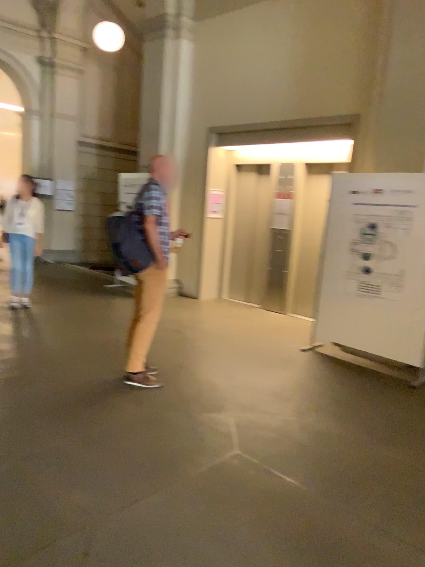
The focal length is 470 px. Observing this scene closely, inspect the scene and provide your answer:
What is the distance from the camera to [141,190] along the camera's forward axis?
12.1 ft

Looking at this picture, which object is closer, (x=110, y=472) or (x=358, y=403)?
(x=110, y=472)

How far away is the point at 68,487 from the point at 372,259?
3505mm

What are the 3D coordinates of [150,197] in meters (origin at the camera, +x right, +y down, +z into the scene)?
(-0.49, -0.66, 3.66)

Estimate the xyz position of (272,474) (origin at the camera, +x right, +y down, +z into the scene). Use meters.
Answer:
(0.34, 1.10, 2.69)

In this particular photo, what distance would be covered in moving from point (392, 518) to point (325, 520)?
354 mm

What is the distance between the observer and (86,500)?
7.63 feet

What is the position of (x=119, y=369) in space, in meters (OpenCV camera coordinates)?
(-0.83, 0.78, 4.15)

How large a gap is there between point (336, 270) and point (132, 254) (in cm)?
235

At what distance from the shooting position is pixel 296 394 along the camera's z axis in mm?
3885

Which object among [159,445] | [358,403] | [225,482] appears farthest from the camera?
[358,403]

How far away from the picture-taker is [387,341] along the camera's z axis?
4637 millimetres

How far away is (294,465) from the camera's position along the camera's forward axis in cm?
280

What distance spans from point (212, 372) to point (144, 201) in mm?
1665

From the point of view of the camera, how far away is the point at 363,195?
4770mm

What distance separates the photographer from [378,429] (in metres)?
3.36

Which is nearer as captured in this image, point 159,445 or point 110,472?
point 110,472

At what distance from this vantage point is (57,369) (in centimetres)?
401

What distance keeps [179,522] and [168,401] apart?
1.38m

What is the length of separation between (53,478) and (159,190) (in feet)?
7.23

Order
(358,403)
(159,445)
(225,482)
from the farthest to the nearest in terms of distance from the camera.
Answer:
1. (358,403)
2. (159,445)
3. (225,482)

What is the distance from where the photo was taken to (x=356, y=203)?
4840mm
